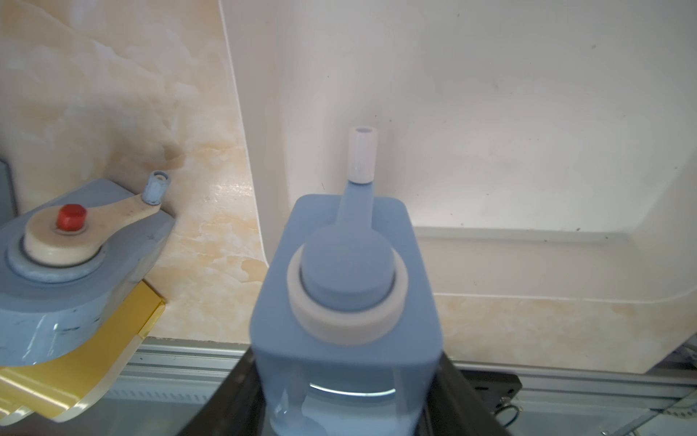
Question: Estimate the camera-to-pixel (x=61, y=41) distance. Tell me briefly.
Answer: That's 13.1 centimetres.

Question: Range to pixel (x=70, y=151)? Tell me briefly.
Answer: I'd say 16.2 centimetres.

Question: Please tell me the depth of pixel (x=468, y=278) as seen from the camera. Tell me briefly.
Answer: Roughly 16.5 centimetres.

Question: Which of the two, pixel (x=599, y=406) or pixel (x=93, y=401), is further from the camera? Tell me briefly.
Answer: The farther one is pixel (x=599, y=406).

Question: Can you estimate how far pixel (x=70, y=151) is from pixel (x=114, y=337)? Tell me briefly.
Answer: Straight line: 13.1 centimetres.

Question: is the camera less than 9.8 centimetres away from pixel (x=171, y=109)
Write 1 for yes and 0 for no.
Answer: 0

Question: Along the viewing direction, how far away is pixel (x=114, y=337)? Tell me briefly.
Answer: 18.8 centimetres, roughly.

